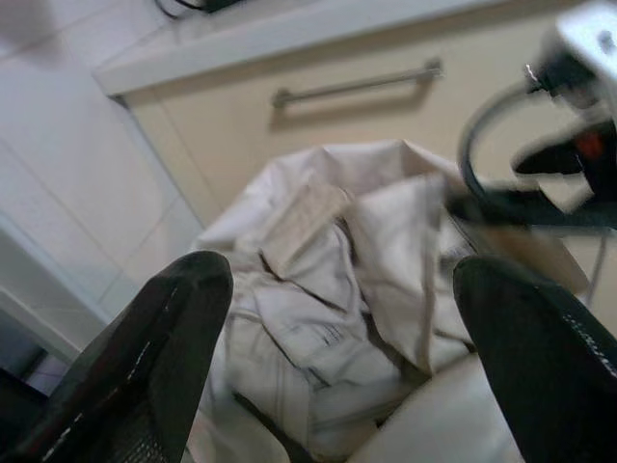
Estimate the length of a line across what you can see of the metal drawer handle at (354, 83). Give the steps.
Actual span ≈ 18.7 cm
Edges: (271, 100), (441, 67)
Span in the image = √((441 − 271)² + (100 − 67)²) = 173 px
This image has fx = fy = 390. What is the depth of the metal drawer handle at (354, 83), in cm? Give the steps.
Depth = focal length × actual span / span in the image = 390 × 18.7 / 173 = 42.2 cm
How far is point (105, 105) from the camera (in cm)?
51.2
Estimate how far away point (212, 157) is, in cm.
56.0
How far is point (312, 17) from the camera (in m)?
0.375
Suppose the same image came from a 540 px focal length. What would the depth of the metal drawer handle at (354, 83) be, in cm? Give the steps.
Depth = focal length × actual span / span in the image = 540 × 18.7 / 173 = 58.4 cm
